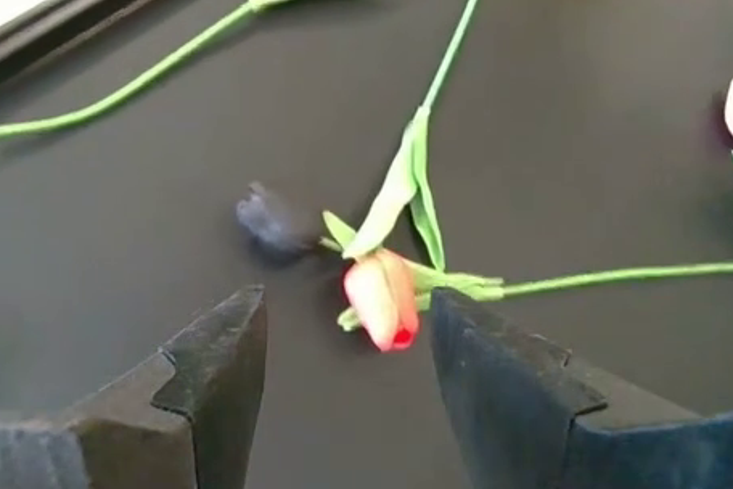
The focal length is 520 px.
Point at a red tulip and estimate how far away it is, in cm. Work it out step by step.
Position in the image: (383, 299)
Edges: (373, 254), (391, 349)
Apparent size = √((391 - 373)² + (349 - 254)²) = 97 px
Actual size ≈ 4.7 cm
Depth = focal length · actual size / apparent size = 520 · 4.7 / 97 = 25.2 cm
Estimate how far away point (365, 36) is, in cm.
33.8
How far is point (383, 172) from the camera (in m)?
0.312
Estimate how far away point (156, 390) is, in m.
0.064
